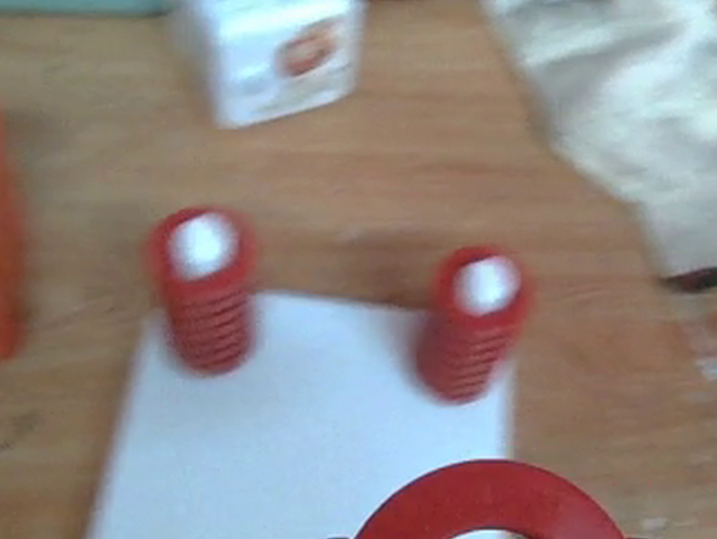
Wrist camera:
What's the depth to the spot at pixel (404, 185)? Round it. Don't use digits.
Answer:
thirty-six centimetres
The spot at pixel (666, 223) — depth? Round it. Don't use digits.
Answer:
thirty-five centimetres
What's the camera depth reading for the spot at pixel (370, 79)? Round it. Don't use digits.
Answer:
thirty-nine centimetres
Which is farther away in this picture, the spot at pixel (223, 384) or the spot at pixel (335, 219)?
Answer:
the spot at pixel (335, 219)
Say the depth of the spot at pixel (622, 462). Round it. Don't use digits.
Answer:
thirty centimetres
